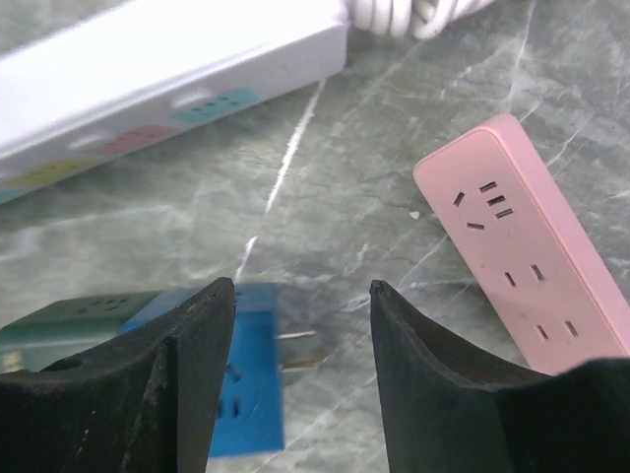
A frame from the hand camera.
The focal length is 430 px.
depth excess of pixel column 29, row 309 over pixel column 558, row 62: 3.6 cm
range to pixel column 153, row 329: 9.5 cm
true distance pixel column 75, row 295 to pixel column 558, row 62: 27.4 cm
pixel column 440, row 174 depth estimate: 18.4 cm
